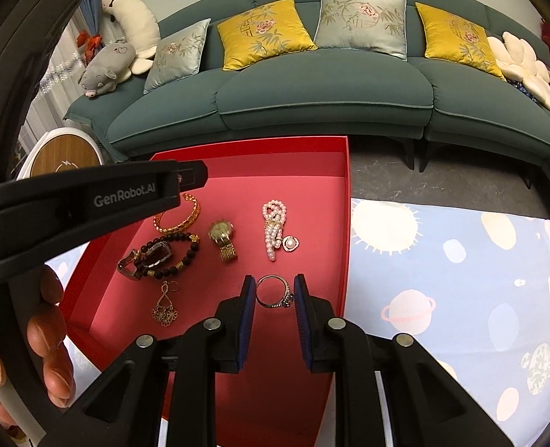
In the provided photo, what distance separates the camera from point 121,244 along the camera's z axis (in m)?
0.22

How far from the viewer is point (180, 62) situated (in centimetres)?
85.1

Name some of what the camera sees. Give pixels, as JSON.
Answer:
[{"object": "ring", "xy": [275, 296]}]

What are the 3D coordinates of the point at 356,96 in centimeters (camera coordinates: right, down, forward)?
(23.1, -35.9, 53.6)

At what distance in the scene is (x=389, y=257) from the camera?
160 mm

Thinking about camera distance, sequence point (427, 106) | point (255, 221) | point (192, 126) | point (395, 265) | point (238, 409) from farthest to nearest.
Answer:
1. point (192, 126)
2. point (427, 106)
3. point (255, 221)
4. point (395, 265)
5. point (238, 409)

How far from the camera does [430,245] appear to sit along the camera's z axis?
156mm

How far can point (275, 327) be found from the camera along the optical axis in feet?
0.48

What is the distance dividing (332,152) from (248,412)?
0.23 meters

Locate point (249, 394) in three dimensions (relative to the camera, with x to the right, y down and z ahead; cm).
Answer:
(-1.7, 11.3, 11.7)

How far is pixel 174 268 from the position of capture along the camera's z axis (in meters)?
0.19

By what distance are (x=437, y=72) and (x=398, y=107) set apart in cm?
25.6

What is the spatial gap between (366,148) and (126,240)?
92.8cm

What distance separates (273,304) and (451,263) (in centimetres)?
14.9

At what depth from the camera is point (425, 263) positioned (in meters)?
0.15

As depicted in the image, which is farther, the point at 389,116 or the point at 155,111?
the point at 155,111

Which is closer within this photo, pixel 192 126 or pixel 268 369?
pixel 268 369

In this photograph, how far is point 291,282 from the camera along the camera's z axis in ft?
0.55
